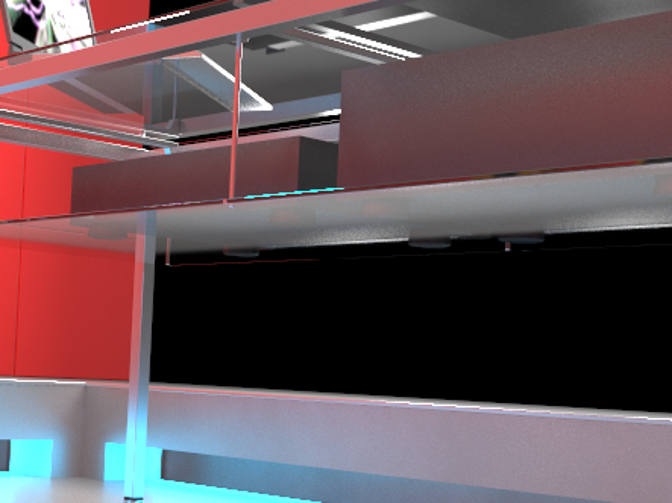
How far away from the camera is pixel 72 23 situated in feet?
6.62

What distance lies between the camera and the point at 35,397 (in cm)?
340

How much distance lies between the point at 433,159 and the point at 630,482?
1.20 metres

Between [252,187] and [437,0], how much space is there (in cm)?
33

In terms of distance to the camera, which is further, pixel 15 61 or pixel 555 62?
pixel 15 61

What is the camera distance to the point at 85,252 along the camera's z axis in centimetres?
207

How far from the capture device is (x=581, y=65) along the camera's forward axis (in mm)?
1304

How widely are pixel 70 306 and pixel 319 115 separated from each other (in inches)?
103

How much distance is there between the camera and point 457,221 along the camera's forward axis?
1.50 m

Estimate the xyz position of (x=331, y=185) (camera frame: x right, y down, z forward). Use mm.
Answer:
(-6, -76, 1582)

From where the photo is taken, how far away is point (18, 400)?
336cm

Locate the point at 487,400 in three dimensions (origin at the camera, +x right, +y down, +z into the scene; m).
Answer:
(0.40, 0.40, 3.62)

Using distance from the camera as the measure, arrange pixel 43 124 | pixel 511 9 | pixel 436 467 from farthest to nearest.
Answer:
1. pixel 436 467
2. pixel 43 124
3. pixel 511 9

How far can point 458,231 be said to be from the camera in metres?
1.59

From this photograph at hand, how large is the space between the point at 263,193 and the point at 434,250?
345mm

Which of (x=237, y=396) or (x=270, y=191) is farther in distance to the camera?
(x=237, y=396)

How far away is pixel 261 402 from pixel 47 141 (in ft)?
3.56

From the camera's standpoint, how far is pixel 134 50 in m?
1.52

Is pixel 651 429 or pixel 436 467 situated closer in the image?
pixel 651 429

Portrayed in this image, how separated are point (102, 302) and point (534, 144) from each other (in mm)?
3389

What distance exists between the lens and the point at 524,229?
155cm

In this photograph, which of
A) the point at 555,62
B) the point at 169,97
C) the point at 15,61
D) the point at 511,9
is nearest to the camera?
the point at 555,62

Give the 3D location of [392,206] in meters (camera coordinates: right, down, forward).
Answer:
(0.06, -0.04, 1.39)
